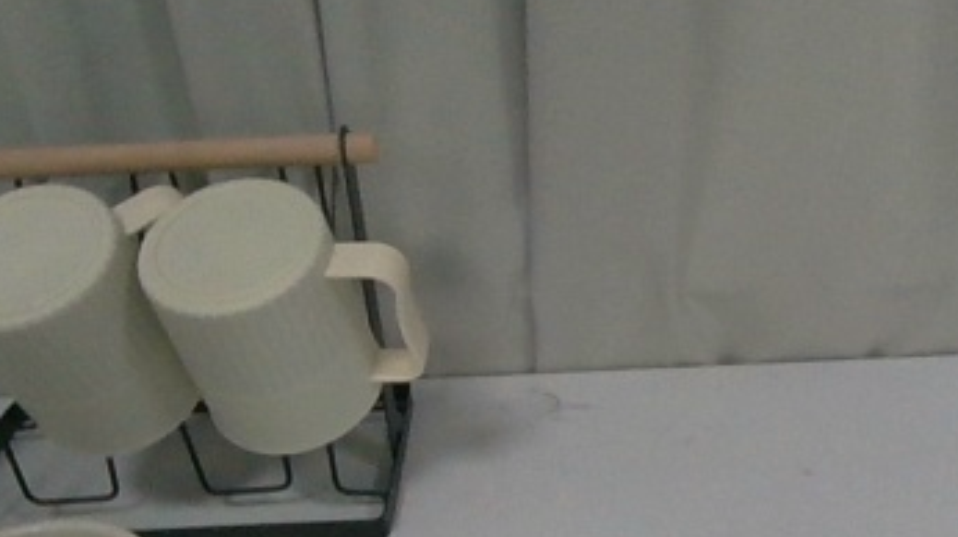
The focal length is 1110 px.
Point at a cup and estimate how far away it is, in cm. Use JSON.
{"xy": [247, 275], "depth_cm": 42.6}
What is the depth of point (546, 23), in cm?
51.2
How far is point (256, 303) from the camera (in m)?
0.420
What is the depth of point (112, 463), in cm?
54.3
